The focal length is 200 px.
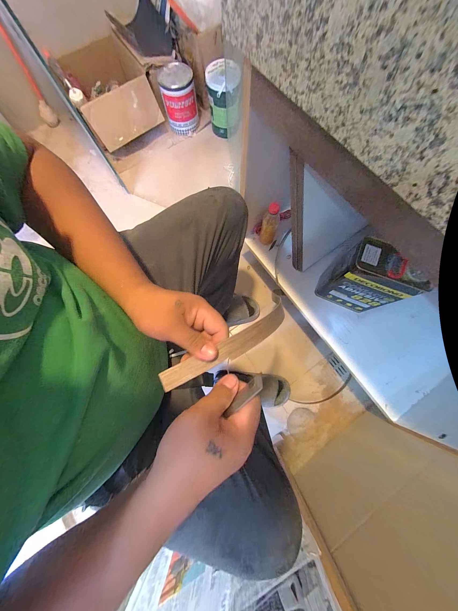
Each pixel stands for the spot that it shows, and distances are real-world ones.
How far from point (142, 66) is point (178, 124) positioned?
22.8 centimetres

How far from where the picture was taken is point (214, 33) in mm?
855

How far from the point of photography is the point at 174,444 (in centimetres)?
17.5

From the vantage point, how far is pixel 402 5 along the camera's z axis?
0.457ft

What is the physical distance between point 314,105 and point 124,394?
0.383m

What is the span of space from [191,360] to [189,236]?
0.797ft

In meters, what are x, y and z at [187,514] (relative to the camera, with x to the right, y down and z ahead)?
(-0.035, 0.173, 0.168)

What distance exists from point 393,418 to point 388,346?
0.707ft

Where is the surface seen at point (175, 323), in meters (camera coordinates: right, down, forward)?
(-0.056, 0.019, 0.214)

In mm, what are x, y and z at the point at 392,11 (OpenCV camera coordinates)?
(117, -210, 145)

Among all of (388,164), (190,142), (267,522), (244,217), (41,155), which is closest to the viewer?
(388,164)

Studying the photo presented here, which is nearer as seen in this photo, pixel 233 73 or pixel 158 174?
pixel 233 73

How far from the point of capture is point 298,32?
7.79 inches

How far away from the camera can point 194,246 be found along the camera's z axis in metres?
0.385

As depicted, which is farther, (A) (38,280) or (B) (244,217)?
(B) (244,217)

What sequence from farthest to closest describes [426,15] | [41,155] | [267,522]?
[267,522] > [41,155] > [426,15]

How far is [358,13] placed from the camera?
15.9cm

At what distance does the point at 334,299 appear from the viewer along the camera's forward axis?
0.635m

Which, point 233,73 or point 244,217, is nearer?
point 244,217

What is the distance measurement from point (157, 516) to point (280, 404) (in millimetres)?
660

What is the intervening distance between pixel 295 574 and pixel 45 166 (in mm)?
667

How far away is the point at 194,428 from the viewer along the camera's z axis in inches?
6.90

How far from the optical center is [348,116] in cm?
20.5
